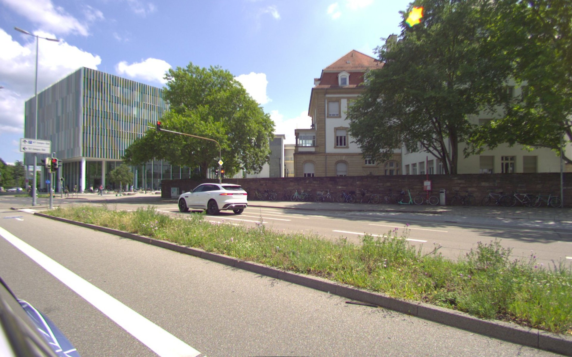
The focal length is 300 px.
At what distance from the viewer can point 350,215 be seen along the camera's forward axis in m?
17.8

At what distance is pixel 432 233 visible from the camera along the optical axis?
10.1 m

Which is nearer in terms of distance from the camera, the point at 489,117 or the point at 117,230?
the point at 117,230

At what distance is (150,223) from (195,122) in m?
22.9

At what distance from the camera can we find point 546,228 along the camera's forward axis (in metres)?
12.3

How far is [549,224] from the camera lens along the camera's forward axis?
1348cm

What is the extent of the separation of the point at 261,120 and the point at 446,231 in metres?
28.3

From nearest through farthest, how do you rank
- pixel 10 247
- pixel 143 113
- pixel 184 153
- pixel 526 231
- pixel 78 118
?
pixel 10 247
pixel 526 231
pixel 184 153
pixel 78 118
pixel 143 113

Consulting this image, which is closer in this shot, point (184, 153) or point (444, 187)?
point (444, 187)

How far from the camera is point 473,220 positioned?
15.3 meters

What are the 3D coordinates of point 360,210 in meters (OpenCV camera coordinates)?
(5.36, 2.15, 20.11)

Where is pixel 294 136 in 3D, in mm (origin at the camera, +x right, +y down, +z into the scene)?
(2330, -6963, 52645)

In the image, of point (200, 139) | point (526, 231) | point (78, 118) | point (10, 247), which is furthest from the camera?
point (78, 118)

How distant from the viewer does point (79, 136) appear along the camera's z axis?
220ft

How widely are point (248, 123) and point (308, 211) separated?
15976mm

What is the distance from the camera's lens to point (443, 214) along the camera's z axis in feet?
57.7

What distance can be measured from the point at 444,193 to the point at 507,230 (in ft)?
34.7

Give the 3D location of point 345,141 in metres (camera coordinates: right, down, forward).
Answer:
(9.25, -5.09, 42.95)

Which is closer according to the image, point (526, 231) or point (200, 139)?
point (526, 231)

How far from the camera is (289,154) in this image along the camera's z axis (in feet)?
245

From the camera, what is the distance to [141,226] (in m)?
7.97

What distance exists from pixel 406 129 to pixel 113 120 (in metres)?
72.1

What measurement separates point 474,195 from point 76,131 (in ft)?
256
